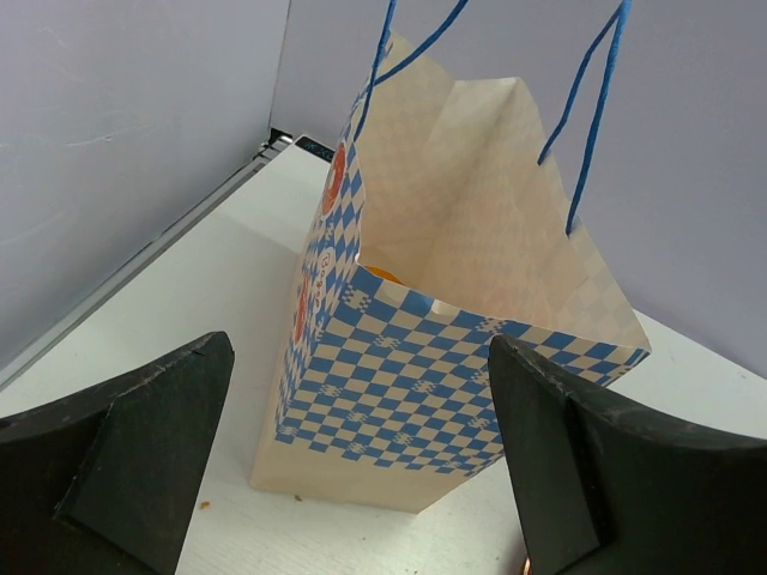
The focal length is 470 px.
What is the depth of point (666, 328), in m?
0.716
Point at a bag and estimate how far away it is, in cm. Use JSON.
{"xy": [440, 250], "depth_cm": 49.9}
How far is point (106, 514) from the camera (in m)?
0.081
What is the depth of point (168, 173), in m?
0.522
